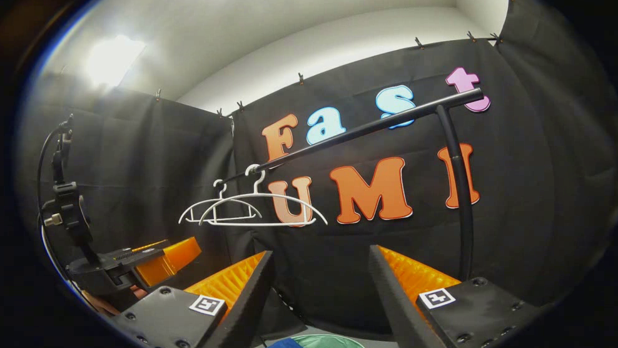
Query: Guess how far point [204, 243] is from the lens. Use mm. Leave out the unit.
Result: 1060
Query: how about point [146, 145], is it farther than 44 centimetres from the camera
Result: yep
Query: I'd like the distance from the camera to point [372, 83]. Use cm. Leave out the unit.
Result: 97.9
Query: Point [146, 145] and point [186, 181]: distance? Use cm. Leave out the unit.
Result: 37.4
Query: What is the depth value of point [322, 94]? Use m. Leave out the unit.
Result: 1.145
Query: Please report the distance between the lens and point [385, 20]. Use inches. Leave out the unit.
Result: 47.8
